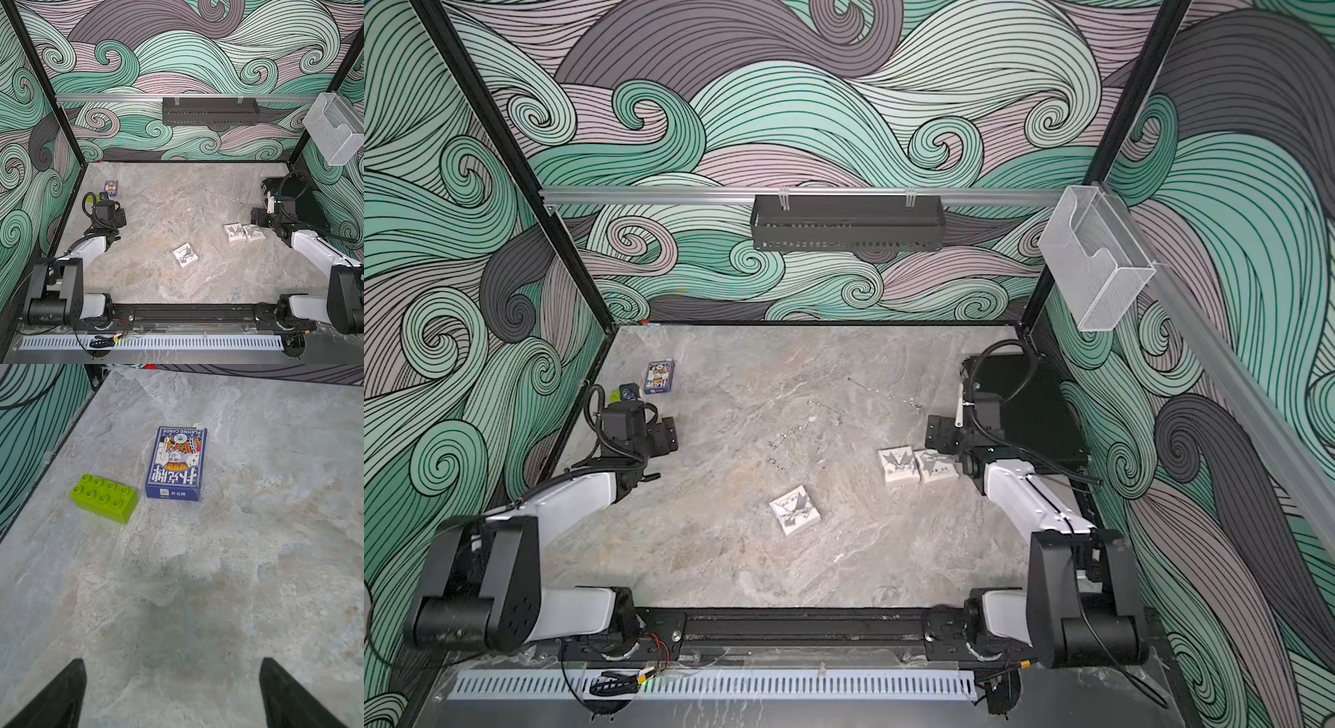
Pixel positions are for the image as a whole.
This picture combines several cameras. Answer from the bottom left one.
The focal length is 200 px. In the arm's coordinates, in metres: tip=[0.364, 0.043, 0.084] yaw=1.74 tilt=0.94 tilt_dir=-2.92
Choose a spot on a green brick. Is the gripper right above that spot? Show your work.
Green brick: pixel (105, 501)
Going straight down, the gripper lands at: (179, 662)
Offset right in the image ≈ -0.076 m
Offset up in the image ≈ 0.144 m
Image right, in the arm's axes = (cos(yaw), sin(yaw)) = (cos(1.74), sin(1.74)) = (-0.168, 0.986)
Image up, in the arm's axes = (-sin(yaw), cos(yaw)) = (-0.986, -0.168)
Move = offset right * image right + offset up * image up = -0.076 * (-0.168, 0.986) + 0.144 * (-0.986, -0.168) = (-0.129, -0.099) m
Target = tip + move = (0.364, 0.043) + (-0.129, -0.099) = (0.235, -0.056) m
Distance to move = sqrt((-0.129)^2 + (-0.099)^2) = 0.163 m
Lined up (within 0.02 m)? 0.163 >= 0.02, so no
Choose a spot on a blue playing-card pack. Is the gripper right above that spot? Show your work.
Blue playing-card pack: pixel (176, 462)
Going straight down, the gripper lands at: (179, 662)
Offset right in the image ≈ 0.001 m
Offset up in the image ≈ 0.194 m
Image right, in the arm's axes = (cos(yaw), sin(yaw)) = (cos(1.74), sin(1.74)) = (-0.168, 0.986)
Image up, in the arm's axes = (-sin(yaw), cos(yaw)) = (-0.986, -0.168)
Move = offset right * image right + offset up * image up = 0.001 * (-0.168, 0.986) + 0.194 * (-0.986, -0.168) = (-0.191, -0.032) m
Target = tip + move = (0.364, 0.043) + (-0.191, -0.032) = (0.173, 0.011) m
Distance to move = sqrt((-0.191)^2 + (-0.032)^2) = 0.194 m
Lined up (within 0.02 m)? 0.194 >= 0.02, so no
